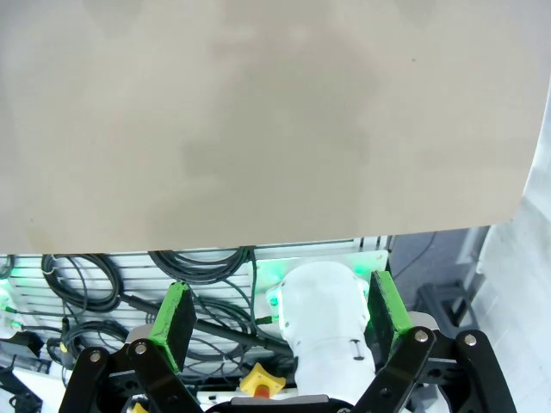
Measured from the camera, the point at x=436, y=246 is 156 cm away.
The depth of the point at x=499, y=385 is 6 cm.
The actual distance between the point at x=436, y=246 and the point at x=499, y=385 is close to 171 cm.
